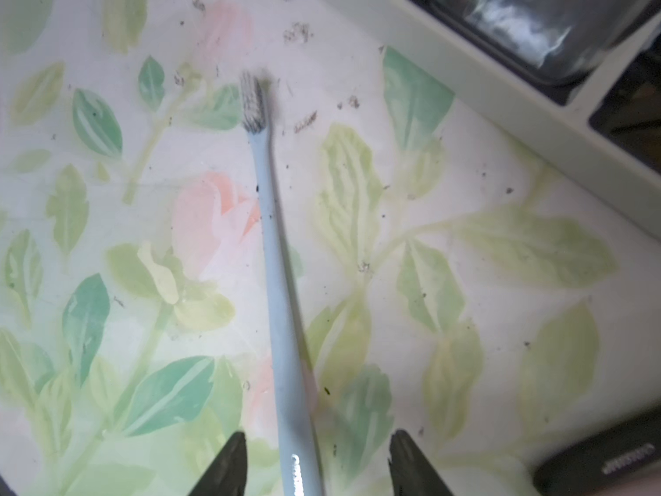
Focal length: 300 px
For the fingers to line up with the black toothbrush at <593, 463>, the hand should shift 9.9 cm right.
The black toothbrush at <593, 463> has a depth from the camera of 10.6 cm.
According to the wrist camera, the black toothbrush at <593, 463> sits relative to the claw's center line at 1.6 cm down.
